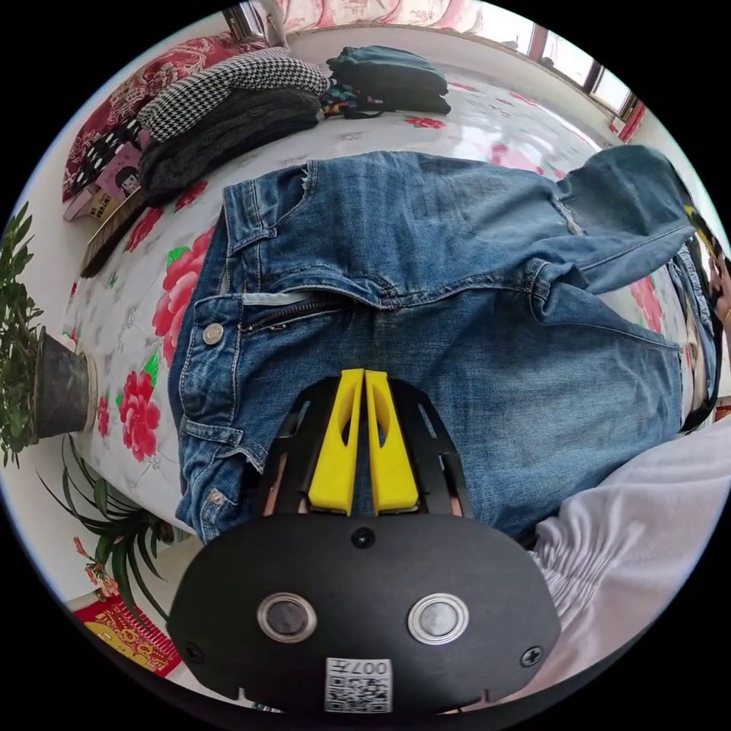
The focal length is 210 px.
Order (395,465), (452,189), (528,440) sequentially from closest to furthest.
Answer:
(395,465) < (528,440) < (452,189)

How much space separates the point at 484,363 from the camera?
171 millimetres

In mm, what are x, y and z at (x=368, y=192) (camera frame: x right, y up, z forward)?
(1, 196, 187)

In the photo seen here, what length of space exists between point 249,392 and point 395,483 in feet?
0.48

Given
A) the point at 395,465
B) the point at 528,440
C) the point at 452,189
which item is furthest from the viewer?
the point at 452,189

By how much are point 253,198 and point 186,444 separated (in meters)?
0.29

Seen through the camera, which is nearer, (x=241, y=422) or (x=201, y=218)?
(x=241, y=422)

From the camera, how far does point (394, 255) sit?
18.4cm

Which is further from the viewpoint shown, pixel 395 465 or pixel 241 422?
pixel 241 422

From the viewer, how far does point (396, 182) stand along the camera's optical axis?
194mm

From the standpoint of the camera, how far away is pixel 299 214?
191mm

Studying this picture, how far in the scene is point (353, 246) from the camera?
18.6cm

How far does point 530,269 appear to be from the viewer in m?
0.15

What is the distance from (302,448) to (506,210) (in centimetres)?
34.3

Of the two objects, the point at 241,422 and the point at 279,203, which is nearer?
the point at 241,422

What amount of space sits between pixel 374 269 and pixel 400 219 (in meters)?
0.07

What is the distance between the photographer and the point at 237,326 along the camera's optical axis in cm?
16.3

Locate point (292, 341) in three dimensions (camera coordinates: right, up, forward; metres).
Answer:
(-0.060, 0.024, 0.165)

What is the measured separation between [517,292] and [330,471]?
0.21 meters

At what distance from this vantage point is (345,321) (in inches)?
6.85

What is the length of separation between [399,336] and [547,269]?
0.496 ft

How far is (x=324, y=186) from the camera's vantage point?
0.18 metres

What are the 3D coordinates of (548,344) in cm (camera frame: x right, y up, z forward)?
(18.4, 2.7, 17.0)
